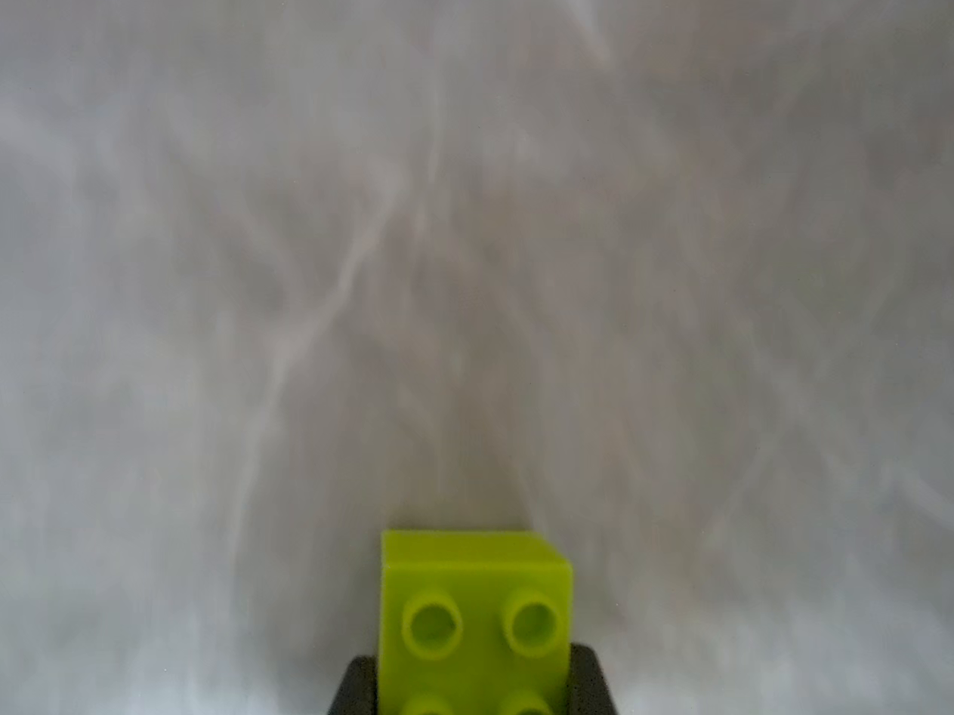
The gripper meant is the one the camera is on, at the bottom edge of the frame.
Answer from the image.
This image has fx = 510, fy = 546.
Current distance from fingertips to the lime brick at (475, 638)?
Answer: 0.9 in
